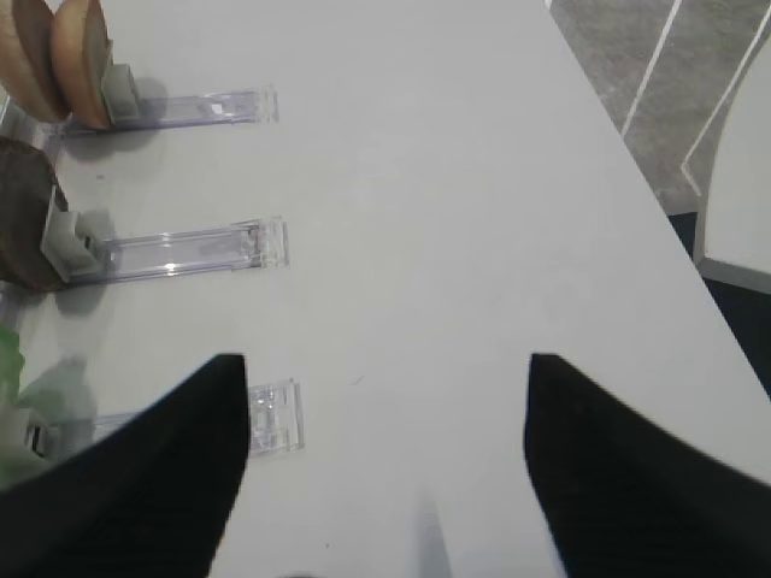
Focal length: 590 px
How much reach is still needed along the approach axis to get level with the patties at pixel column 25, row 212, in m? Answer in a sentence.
Along where the gripper points, the separation between its tips and the patties at pixel column 25, row 212 is 0.225 m.

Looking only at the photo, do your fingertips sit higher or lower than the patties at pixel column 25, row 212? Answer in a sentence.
In the photo, the fingertips appear lower than the patties at pixel column 25, row 212.

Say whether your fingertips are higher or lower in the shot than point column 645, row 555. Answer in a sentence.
The fingertips are higher in the shot.

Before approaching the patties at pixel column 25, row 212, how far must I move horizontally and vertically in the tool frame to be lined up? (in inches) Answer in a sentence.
To line the gripper up with the patties at pixel column 25, row 212 in its own frame, it should move 8.1 in left and 1.0 in down.

